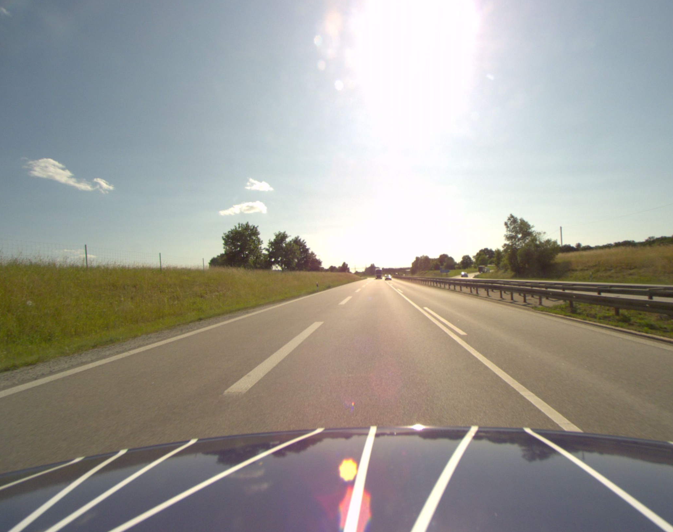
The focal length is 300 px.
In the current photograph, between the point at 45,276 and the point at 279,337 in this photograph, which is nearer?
the point at 279,337

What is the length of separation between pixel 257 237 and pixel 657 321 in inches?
1629

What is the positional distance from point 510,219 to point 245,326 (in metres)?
56.7

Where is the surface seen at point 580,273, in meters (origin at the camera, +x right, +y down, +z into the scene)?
(30.82, 0.89, 34.05)

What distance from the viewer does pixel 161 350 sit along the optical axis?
7.78 meters

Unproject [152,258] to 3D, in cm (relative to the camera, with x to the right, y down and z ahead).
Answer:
(-1159, -41, 2092)

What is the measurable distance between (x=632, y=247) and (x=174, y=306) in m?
52.3

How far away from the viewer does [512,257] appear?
5167 cm

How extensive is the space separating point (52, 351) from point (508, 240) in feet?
196

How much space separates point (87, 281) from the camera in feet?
50.0

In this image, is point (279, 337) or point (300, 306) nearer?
point (279, 337)

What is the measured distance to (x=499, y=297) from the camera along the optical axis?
15.6m

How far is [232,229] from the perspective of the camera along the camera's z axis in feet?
136

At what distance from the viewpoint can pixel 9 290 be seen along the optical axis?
11.6m

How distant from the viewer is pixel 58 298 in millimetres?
12509

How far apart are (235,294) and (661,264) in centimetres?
3816

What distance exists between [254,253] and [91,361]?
118 ft

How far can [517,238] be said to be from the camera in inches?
2017

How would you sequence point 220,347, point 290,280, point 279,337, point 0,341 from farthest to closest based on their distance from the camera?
point 290,280 → point 0,341 → point 279,337 → point 220,347

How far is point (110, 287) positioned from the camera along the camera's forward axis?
1547 cm

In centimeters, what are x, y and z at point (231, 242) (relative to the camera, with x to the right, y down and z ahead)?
(-1332, -297, 4119)

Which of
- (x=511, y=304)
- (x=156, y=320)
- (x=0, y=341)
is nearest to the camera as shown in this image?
(x=0, y=341)

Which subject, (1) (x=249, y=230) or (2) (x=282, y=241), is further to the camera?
(2) (x=282, y=241)
